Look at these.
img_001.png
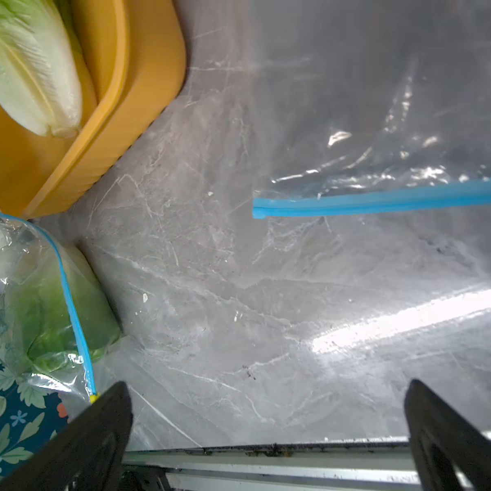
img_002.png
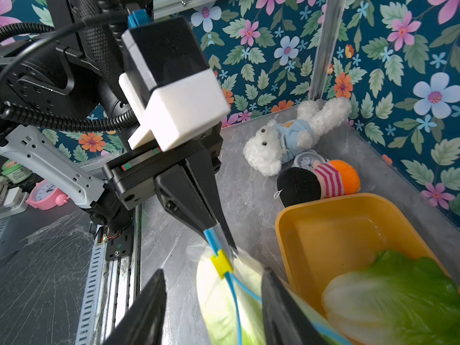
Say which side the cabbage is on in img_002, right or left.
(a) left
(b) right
(b)

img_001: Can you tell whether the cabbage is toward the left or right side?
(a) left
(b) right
(a)

